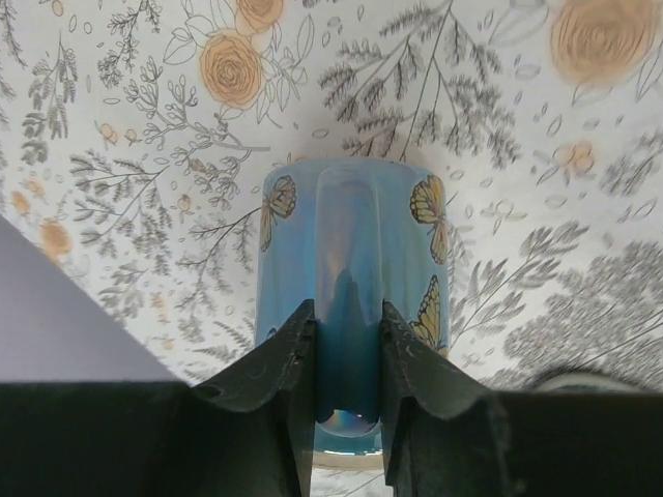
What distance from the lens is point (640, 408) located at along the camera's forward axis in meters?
0.03

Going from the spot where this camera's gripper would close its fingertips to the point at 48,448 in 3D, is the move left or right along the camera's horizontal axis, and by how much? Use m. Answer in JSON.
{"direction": "left", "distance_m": 0.026}

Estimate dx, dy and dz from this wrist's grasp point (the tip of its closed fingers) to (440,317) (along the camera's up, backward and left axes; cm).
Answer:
(-0.7, -2.2, -3.7)

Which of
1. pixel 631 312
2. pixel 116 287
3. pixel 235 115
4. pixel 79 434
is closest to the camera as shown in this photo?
pixel 79 434

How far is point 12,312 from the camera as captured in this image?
1.284 feet

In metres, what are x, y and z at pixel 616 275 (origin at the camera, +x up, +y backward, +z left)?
(-0.014, -0.215, -0.144)

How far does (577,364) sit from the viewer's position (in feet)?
0.80

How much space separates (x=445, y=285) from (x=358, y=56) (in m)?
0.12

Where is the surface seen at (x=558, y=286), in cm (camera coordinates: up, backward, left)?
(-2.0, -22.8, -12.1)

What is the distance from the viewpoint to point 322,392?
0.12m

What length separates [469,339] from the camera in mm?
263

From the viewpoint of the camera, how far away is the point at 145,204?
31.6 cm

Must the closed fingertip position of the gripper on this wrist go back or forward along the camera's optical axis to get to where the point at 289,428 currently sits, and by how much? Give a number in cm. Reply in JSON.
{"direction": "back", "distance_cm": 6.6}

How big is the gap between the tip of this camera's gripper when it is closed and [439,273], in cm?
4.5

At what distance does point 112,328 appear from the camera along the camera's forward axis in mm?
400

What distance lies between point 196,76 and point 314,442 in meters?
0.21

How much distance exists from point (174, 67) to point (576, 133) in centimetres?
21.9

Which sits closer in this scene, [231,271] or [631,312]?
[631,312]

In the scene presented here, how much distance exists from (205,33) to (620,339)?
0.28 m

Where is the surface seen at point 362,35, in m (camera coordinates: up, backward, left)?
(0.103, -0.216, -0.015)

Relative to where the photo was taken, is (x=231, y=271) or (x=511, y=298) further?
(x=231, y=271)

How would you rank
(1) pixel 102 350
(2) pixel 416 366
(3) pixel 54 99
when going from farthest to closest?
(1) pixel 102 350, (3) pixel 54 99, (2) pixel 416 366

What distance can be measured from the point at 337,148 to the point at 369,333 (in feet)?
0.47

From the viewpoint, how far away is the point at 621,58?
0.18 meters

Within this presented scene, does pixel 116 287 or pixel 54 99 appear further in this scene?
pixel 116 287

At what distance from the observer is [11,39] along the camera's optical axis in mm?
300

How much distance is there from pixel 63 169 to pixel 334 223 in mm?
281
